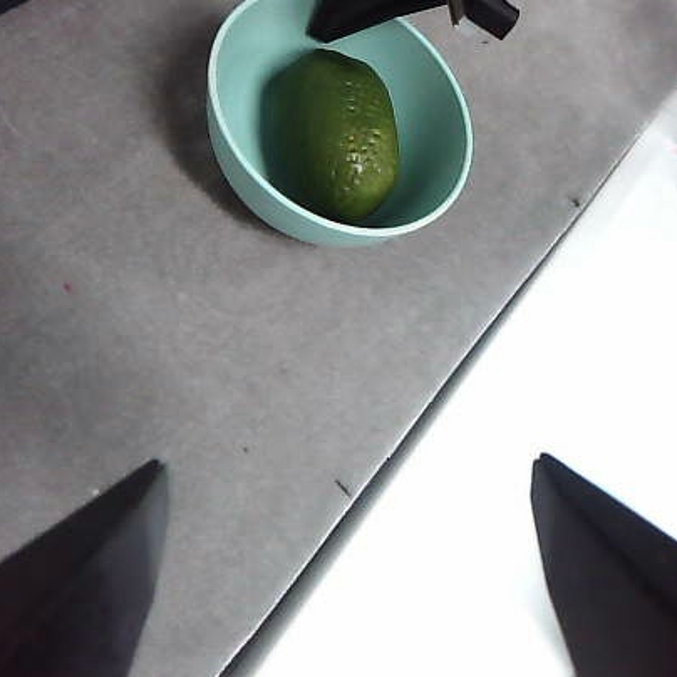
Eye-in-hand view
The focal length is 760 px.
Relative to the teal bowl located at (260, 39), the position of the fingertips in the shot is lower.
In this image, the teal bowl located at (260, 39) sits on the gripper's left.
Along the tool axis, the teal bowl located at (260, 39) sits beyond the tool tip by 25.1 cm.
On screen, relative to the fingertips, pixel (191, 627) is lower.
